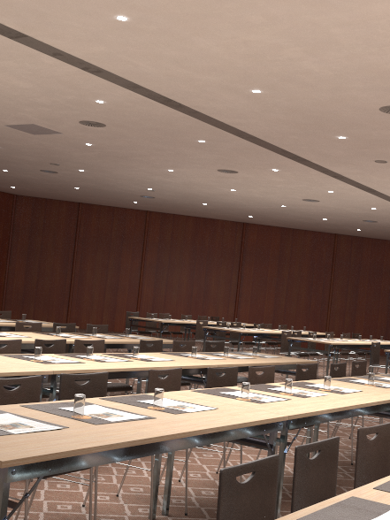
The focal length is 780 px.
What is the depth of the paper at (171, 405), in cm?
474.8
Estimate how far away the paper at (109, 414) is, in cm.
418.9
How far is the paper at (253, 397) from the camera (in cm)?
554.5
